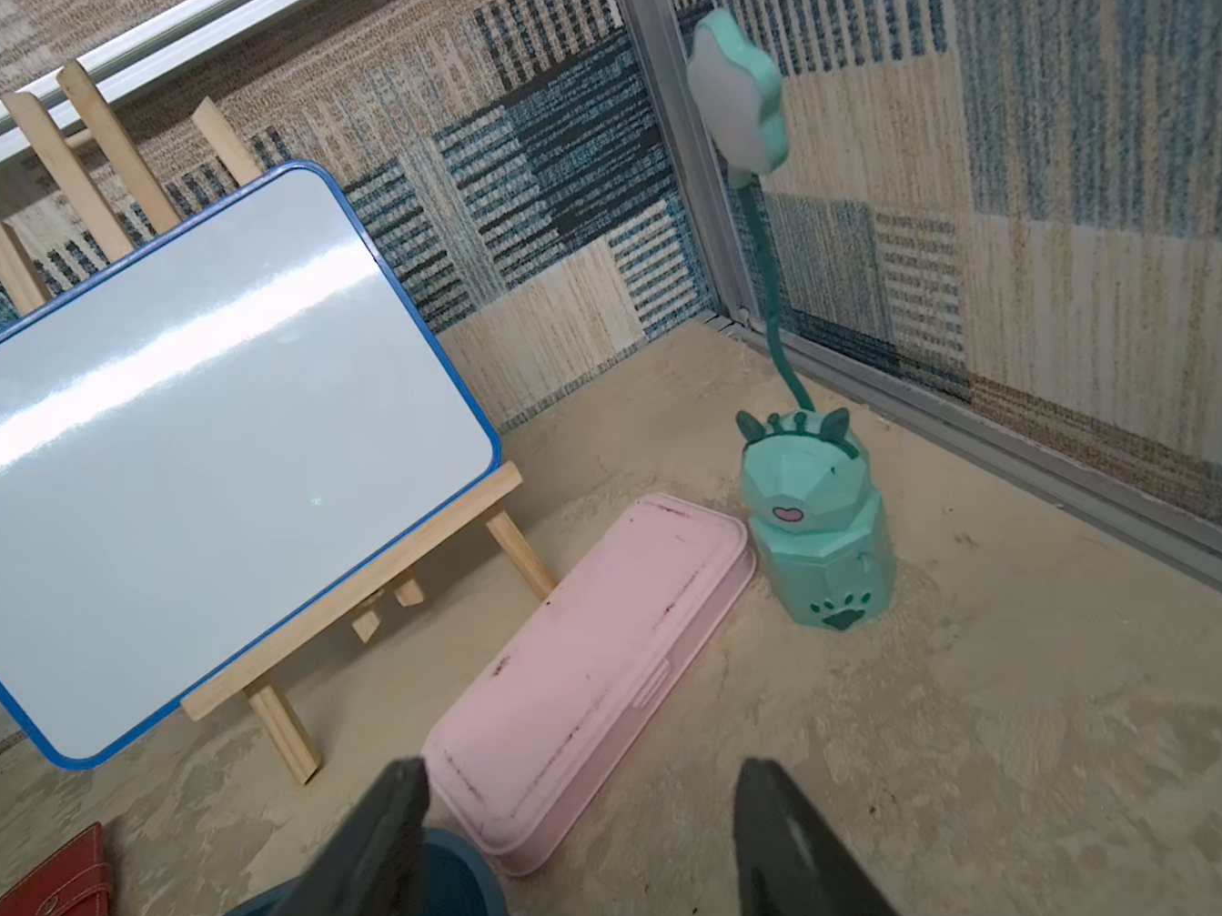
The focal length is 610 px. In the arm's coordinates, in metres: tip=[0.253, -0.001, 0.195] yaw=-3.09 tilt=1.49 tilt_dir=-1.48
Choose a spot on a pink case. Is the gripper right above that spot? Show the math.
Pink case: at (520, 752)
Going straight down, the gripper lands: below the picture
Offset right in the picture ≈ -0.102 m
Offset up in the picture ≈ 0.125 m
Picture right, in the arm's axes = (cos(yaw), sin(yaw)) = (cos(-3.09), sin(-3.09)) = (-0.999, -0.052)
Picture up, in the arm's axes = (-sin(yaw), cos(yaw)) = (0.052, -0.999)
Move = offset right × picture right + offset up × picture up = -0.102 × (-0.999, -0.052) + 0.125 × (0.052, -0.999) = (0.108, -0.120) m
Target = tip + move = (0.253, -0.001) + (0.108, -0.120) = (0.361, -0.121) m
Distance to move = √(0.108² + (-0.120)²) = 0.161 m
Lined up (within 0.02 m)? 0.161 ≥ 0.02, so no
